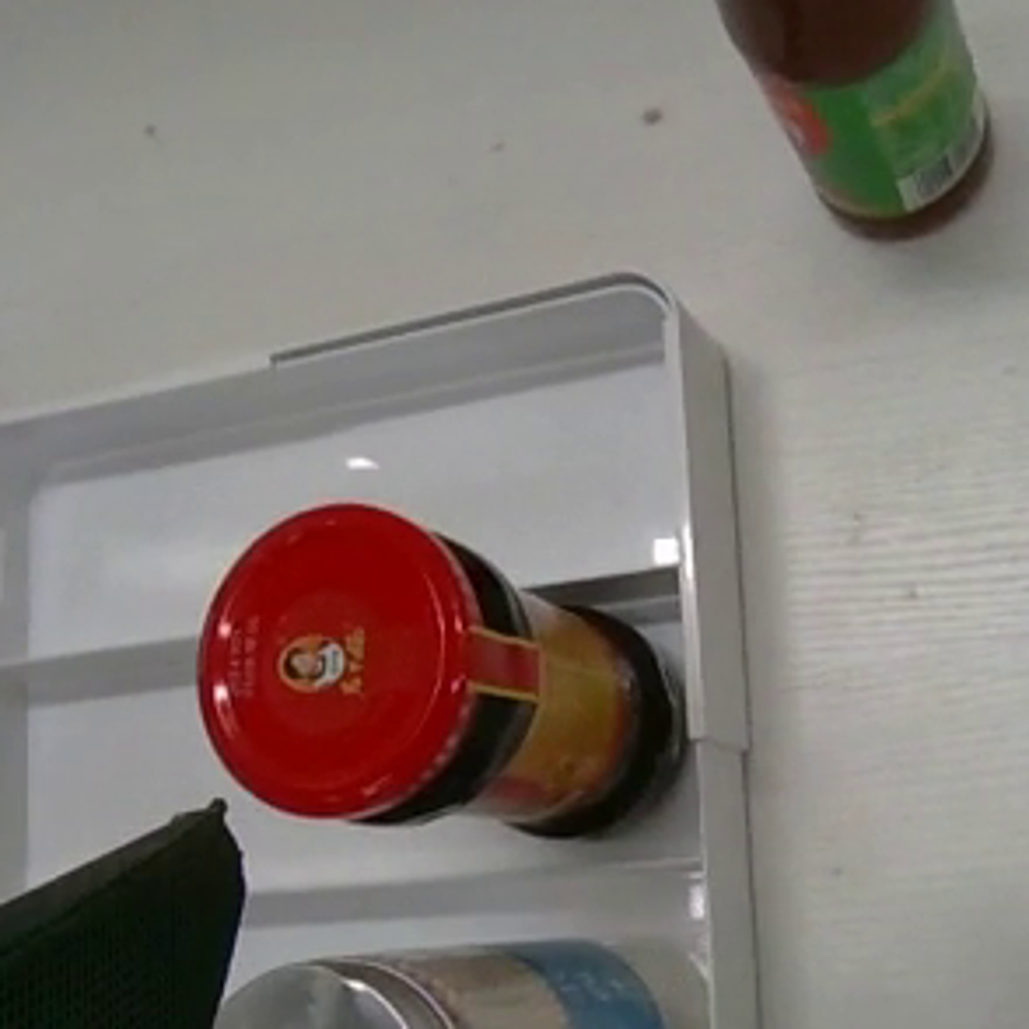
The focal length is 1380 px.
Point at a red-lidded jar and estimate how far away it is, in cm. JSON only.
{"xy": [386, 680], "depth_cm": 27.5}
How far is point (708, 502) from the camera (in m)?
0.381
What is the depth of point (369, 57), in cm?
48.0
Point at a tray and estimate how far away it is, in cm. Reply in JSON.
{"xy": [554, 425], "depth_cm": 42.5}
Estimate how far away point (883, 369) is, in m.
0.397
